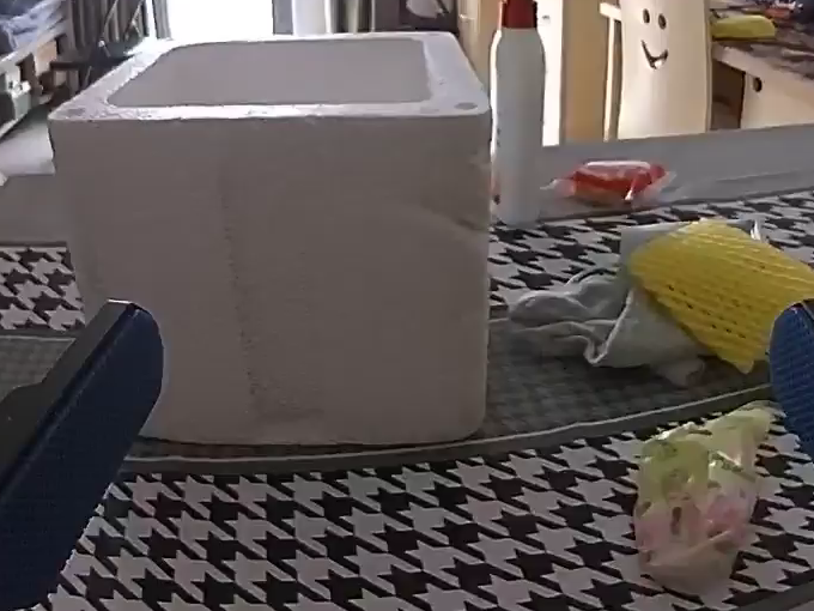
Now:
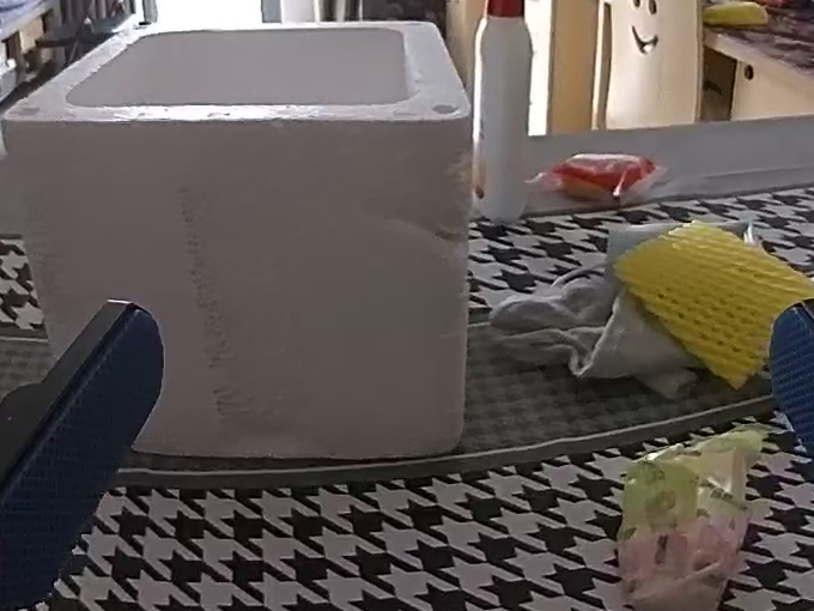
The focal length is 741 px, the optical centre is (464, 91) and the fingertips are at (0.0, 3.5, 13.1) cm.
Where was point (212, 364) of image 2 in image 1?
[246, 348]
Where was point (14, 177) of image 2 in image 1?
[55, 179]
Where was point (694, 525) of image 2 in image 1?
[706, 497]
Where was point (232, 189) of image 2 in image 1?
[266, 182]
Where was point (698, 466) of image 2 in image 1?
[709, 443]
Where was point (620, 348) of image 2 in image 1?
[633, 338]
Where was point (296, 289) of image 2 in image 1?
[325, 277]
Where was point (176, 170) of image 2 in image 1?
[214, 164]
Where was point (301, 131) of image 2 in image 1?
[332, 126]
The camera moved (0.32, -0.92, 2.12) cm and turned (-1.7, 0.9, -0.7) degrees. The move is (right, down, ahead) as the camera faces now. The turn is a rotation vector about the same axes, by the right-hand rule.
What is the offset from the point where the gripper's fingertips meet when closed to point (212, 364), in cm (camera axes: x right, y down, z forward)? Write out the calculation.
Same point in image 1: (246, 348)
Lens distortion: too large to triangulate
Depth ≈ 27.2 cm
Right of the camera ≈ -10.2 cm
Down from the camera ≈ 11.0 cm
From the fingertips = (right, down, depth) - fingertips = (-10.2, 11.0, 27.2) - (0.0, 3.5, 13.1) = (-10.2, 7.5, 14.1) cm
Would closing now pinch that exact spot? no
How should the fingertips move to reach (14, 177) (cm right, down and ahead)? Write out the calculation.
Same point in image 1: (55, 179)
Lens distortion: too large to triangulate
Depth ≈ 24.1 cm
Right of the camera ≈ -17.0 cm
Down from the camera ≈ 3.3 cm
From the fingertips = (right, down, depth) - fingertips = (-17.0, 3.3, 24.1) - (0.0, 3.5, 13.1) = (-17.0, -0.2, 11.0) cm
Would closing now pinch that exact spot? no
